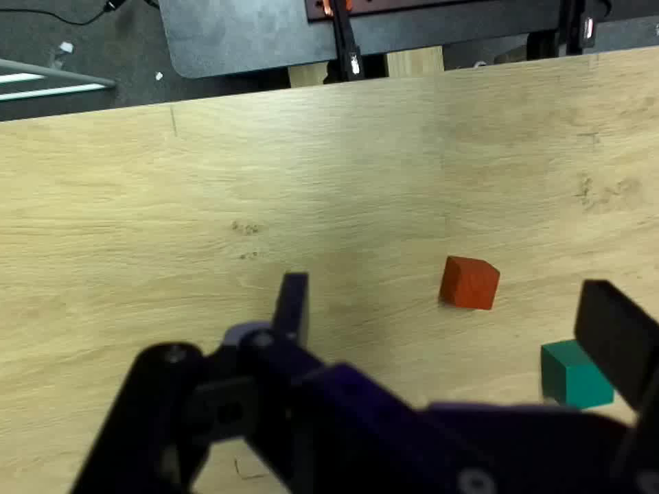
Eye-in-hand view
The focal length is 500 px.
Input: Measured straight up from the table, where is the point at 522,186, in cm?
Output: Approx. 0.0 centimeters.
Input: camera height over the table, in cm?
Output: Approx. 46.0 centimeters.
